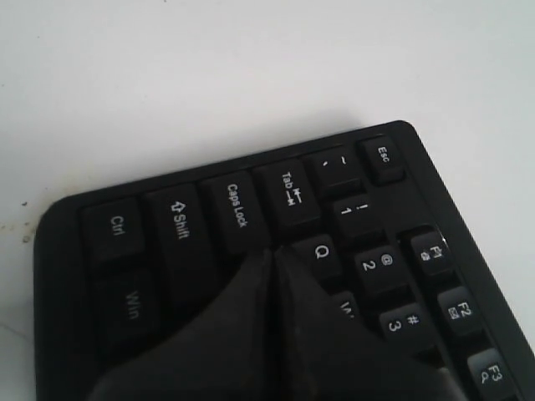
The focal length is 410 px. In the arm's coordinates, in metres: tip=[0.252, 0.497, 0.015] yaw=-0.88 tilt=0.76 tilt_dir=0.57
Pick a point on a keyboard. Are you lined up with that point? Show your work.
Keyboard: pixel (132, 258)
Where the gripper would land if lowered vertically: (261, 308)
Error right in the picture ~ -0.042 m
Error up in the picture ~ 0.012 m
Picture right, in the arm's axes = (cos(yaw), sin(yaw)) = (cos(-0.88), sin(-0.88)) = (0.637, -0.771)
Picture up, in the arm's axes = (-sin(yaw), cos(yaw)) = (0.771, 0.637)
Move = error right * picture right + error up * picture up = -0.042 * (0.637, -0.771) + 0.012 * (0.771, 0.637) = (-0.018, 0.040) m
Target = tip + move = (0.252, 0.497) + (-0.018, 0.040) = (0.234, 0.537) m
Distance to move = sqrt((-0.018)**2 + 0.040**2) = 0.044 m
Lined up (within 0.02 m)? 0.044 >= 0.02, so no
